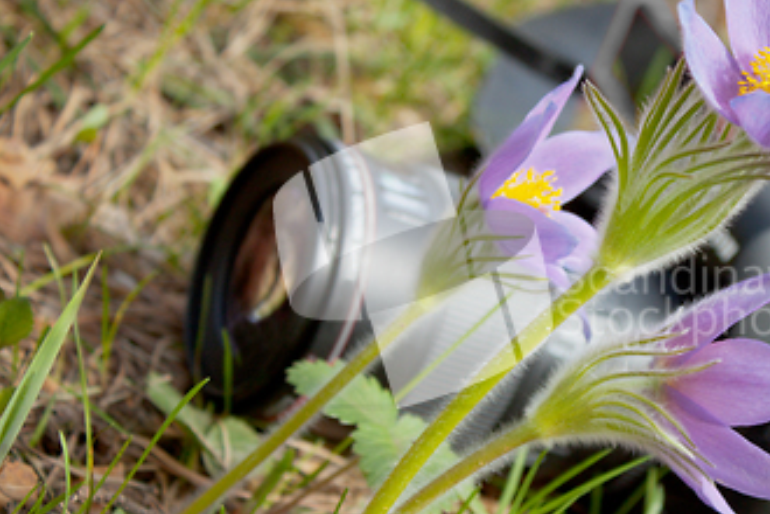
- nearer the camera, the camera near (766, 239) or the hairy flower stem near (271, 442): hairy flower stem
